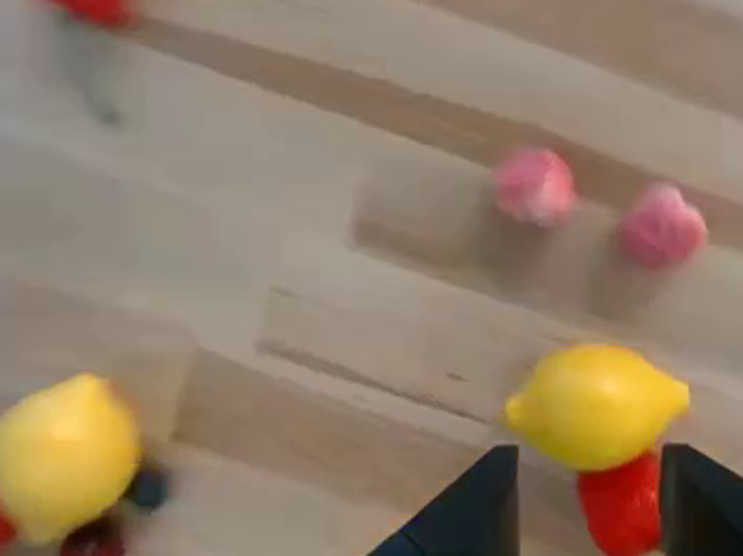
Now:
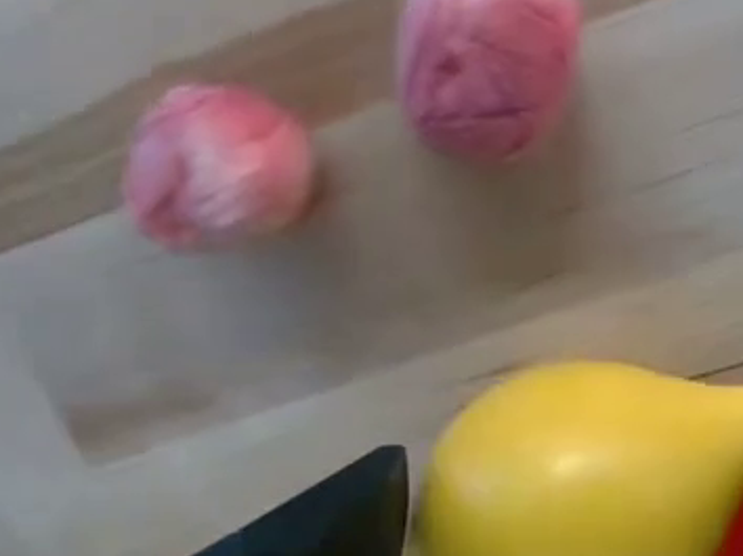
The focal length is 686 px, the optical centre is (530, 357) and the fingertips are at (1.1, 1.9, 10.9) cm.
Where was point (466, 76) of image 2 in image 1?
[658, 234]
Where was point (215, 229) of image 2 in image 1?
[534, 216]
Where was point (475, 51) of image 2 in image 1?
[667, 229]
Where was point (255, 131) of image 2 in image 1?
[567, 188]
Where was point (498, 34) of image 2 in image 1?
[678, 230]
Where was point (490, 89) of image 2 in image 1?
[661, 243]
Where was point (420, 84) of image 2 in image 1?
[640, 224]
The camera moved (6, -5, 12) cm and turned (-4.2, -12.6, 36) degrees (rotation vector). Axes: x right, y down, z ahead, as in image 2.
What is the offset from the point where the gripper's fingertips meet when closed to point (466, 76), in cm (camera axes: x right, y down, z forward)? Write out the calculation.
Match in image 1: (658, 234)
Lens distortion: small
Without the rotation = (658, 234) rotated by (4.2, 12.6, -36) degrees = (694, 72)
Parallax in x = 694 - 466 = 228 px
Pixels from centre = 694 - 530 = 164 px
Depth = (focal length * move right - pixels from centre * move ahead) / parallax = (686 * 6 - 164 * 12) / 228 = (4116 - 1968) / 228 = 2148 / 228 = 9.4 cm
Right of the camera = (x - centre x) * depth / focal length = (466 - 530) * 9.4 / 686 = -0.9 cm
Down from the camera = (y - centre y) * depth / focal length = (76 - 357) * 9.4 / 686 = -3.9 cm
From the fingertips = (right, down, depth) - fingertips = (-0.9, -3.9, 9.4) - (1.1, 1.9, 10.9) = (-2.0, -5.8, -1.5) cm
Would the fingertips close on that exact spot? no
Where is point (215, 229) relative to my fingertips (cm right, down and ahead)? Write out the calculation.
Match in image 1: (534, 216)
Lens distortion: small
Without the rotation = (534, 216) rotated by (4.2, 12.6, -36) degrees = (576, 143)
Parallax in x = 576 - 215 = 361 px
Pixels from centre = 576 - 530 = 46 px
Depth = (focal length * move right - pixels from centre * move ahead) / parallax = (686 * 6 - 46 * 12) / 361 = (4116 - 552) / 361 = 3564 / 361 = 9.9 cm
Right of the camera = (x - centre x) * depth / focal length = (215 - 530) * 9.9 / 686 = -4.5 cm
Down from the camera = (y - centre y) * depth / focal length = (229 - 357) * 9.9 / 686 = -1.8 cm
From the fingertips = (right, down, depth) - fingertips = (-4.5, -1.8, 9.9) - (1.1, 1.9, 10.9) = (-5.6, -3.7, -1.0) cm
Would the fingertips close on that exact spot? no
